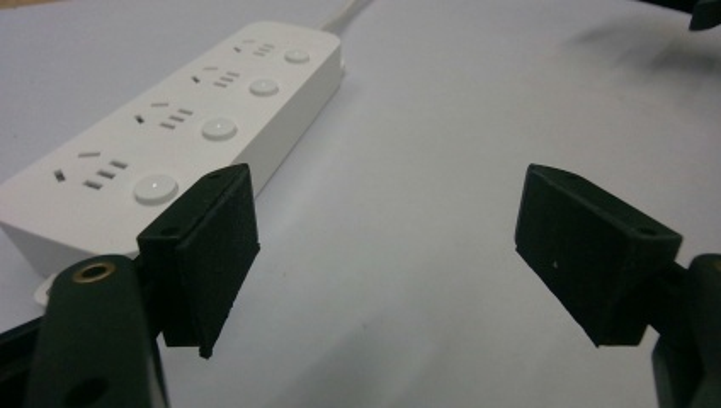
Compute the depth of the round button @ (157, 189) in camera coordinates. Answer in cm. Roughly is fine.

About 13 centimeters.

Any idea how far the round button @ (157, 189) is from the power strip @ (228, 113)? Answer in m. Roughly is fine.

Just about 0.06 meters.

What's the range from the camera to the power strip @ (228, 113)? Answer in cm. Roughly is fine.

18 centimeters or so.

